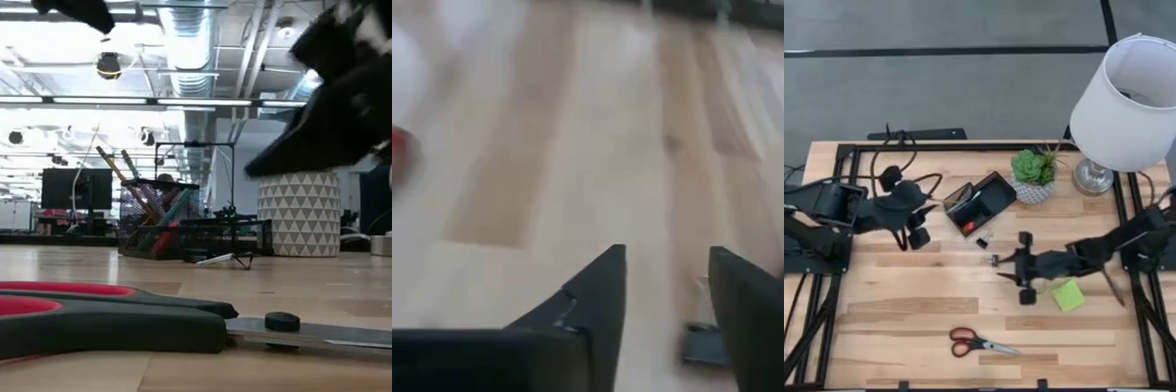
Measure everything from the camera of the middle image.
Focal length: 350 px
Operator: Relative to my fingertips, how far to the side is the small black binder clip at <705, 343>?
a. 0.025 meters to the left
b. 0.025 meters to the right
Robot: b.
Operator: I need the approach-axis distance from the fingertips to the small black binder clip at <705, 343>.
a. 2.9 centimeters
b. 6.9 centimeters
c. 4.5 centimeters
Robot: c.
